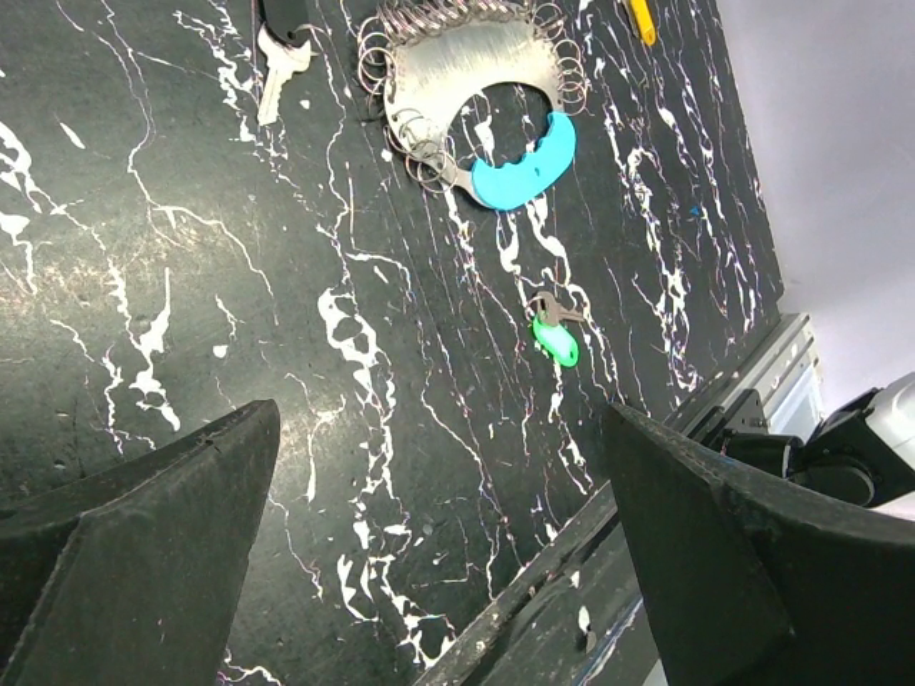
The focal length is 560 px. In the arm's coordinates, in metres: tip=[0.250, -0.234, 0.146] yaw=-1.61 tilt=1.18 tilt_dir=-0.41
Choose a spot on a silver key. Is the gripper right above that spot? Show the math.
Silver key: at (288, 60)
Where the gripper would land: (251, 423)
Error right in the image ≈ 0.001 m
Error up in the image ≈ 0.170 m
Image right, in the arm's axes = (cos(yaw), sin(yaw)) = (cos(-1.61), sin(-1.61)) = (-0.039, -0.999)
Image up, in the arm's axes = (-sin(yaw), cos(yaw)) = (0.999, -0.039)
Move = error right * image right + error up * image up = 0.001 * (-0.039, -0.999) + 0.170 * (0.999, -0.039) = (0.170, -0.008) m
Goal = tip + move = (0.250, -0.234) + (0.170, -0.008) = (0.420, -0.242) m
Length of the move = sqrt(0.170^2 + (-0.008)^2) = 0.170 m
Lined up (within 0.02 m)? 0.170 >= 0.02, so no
